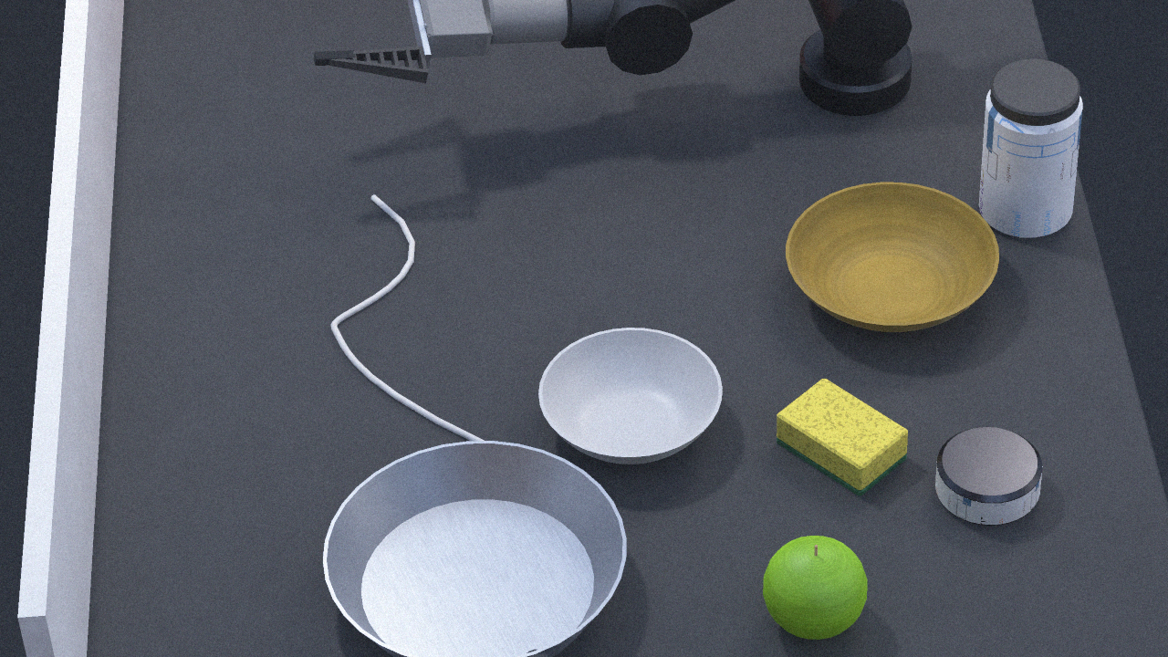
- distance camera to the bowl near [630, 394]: 2.8 m.
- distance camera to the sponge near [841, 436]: 2.7 m.
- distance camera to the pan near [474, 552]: 2.6 m.
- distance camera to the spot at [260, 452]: 2.7 m.
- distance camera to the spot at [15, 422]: 4.1 m.
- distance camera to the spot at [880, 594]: 2.6 m.
